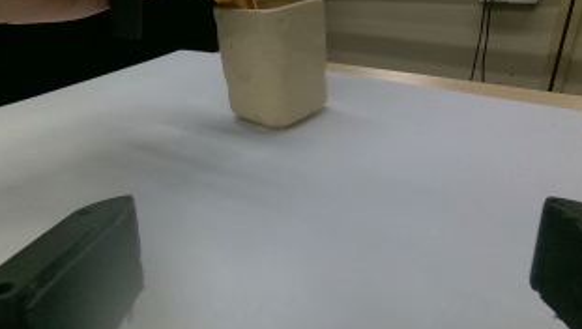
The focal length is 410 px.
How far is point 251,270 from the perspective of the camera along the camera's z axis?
0.230 m

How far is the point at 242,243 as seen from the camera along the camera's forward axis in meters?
0.250

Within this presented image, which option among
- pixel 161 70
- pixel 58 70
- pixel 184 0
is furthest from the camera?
pixel 184 0

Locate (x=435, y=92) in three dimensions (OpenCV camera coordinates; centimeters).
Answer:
(15.7, -7.8, 44.4)

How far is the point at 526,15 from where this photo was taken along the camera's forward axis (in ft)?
4.199

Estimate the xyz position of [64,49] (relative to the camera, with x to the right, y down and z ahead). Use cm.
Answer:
(-46.2, -23.4, 84.5)

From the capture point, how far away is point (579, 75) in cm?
127.7

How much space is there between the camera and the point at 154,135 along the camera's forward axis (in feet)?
1.340

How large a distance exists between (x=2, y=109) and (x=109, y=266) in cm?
56.3

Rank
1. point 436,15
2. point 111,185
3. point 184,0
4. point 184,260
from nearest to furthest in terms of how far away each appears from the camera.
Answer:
point 184,260 → point 111,185 → point 184,0 → point 436,15

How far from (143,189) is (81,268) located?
0.264 meters

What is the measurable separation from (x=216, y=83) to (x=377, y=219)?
1.134ft

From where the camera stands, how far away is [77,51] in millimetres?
868

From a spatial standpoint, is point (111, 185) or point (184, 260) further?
point (111, 185)

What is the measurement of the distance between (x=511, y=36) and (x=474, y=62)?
0.460 feet

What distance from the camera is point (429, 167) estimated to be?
30.9 cm

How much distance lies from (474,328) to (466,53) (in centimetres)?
143.0

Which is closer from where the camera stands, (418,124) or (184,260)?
(184,260)

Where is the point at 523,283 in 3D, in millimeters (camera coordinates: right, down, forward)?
(119, 61, 203)

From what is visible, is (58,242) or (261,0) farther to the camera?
(261,0)

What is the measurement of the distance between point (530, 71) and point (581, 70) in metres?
0.140

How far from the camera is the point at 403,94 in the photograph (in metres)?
0.448

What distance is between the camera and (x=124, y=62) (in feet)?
3.189
